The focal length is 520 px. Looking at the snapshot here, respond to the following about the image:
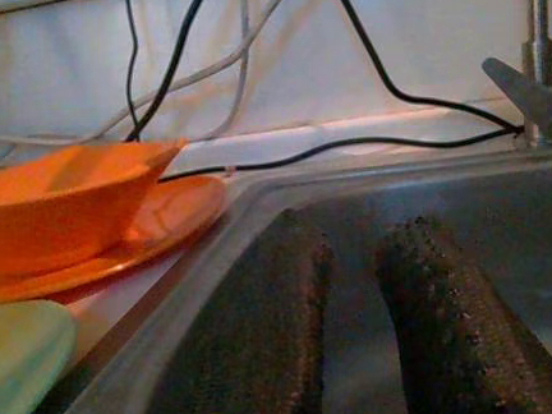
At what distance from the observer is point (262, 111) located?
52.2 cm

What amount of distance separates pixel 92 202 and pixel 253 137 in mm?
246

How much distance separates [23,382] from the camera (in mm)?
201

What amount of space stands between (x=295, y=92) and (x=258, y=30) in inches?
3.27

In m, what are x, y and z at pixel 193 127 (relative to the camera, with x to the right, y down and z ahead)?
(-0.084, -0.084, 0.542)

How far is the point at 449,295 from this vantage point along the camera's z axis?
7.1 centimetres

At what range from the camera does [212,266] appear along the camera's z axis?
32.1 centimetres

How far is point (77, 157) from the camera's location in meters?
0.445

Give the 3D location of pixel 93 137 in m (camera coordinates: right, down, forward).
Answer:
(-0.189, -0.073, 0.552)

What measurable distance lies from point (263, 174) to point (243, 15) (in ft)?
0.485

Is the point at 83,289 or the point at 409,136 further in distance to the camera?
the point at 409,136

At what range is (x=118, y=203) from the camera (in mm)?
326

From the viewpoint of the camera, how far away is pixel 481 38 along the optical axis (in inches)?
17.69

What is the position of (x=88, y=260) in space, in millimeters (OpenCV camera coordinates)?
(-121, 34, 346)

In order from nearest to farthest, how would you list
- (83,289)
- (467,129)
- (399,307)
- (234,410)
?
(234,410) → (399,307) → (83,289) → (467,129)

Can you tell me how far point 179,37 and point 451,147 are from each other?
0.265 meters

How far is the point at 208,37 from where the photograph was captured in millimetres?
498

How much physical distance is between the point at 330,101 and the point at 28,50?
0.321m

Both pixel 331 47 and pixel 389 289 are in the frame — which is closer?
pixel 389 289

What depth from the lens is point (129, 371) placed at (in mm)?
222

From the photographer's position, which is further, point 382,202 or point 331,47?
point 331,47

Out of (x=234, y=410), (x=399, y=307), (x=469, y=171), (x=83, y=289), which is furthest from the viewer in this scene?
(x=469, y=171)

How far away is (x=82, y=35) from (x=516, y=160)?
0.436m
